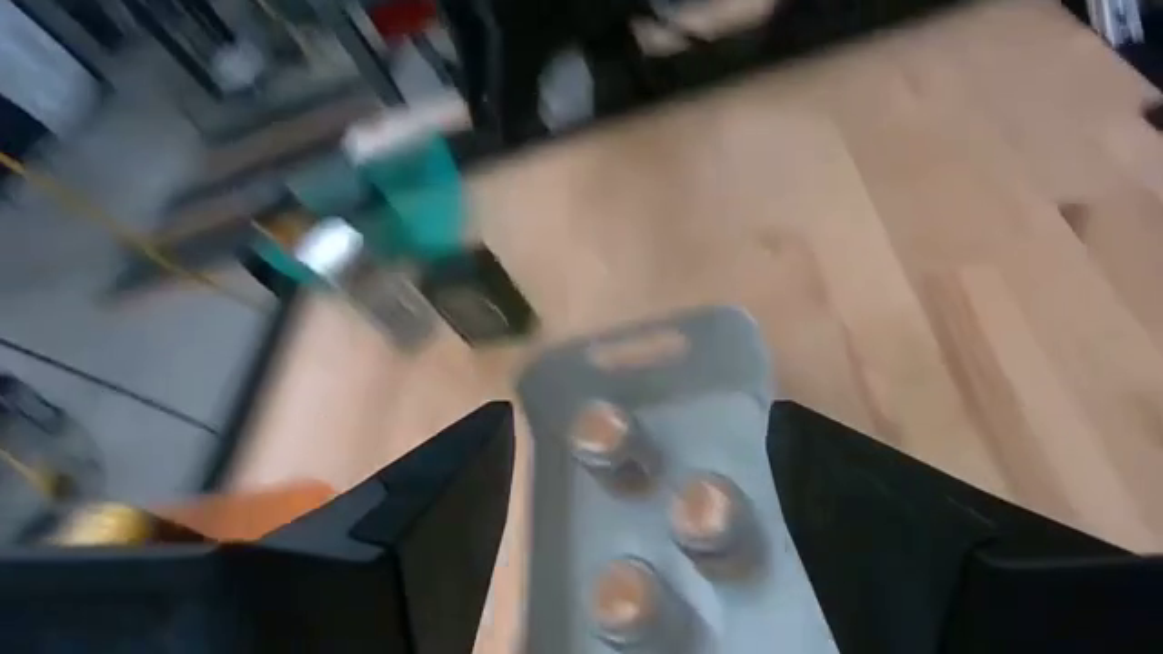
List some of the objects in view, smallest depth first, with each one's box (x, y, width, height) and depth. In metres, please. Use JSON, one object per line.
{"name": "small jar", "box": [591, 556, 80, 94], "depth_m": 0.255}
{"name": "small jar", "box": [669, 472, 87, 104], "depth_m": 0.266}
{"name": "small jar", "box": [569, 400, 83, 90], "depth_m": 0.307}
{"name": "gray plastic tray", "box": [518, 307, 318, 347], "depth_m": 0.357}
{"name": "orange object", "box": [154, 481, 182, 60], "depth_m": 0.394}
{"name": "clear bottle", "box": [294, 216, 144, 135], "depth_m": 0.436}
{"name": "teal plastic object", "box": [353, 134, 114, 129], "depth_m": 0.544}
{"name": "teal plastic object", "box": [283, 151, 91, 67], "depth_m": 0.553}
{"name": "teal plastic object", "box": [251, 236, 71, 49], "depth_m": 0.556}

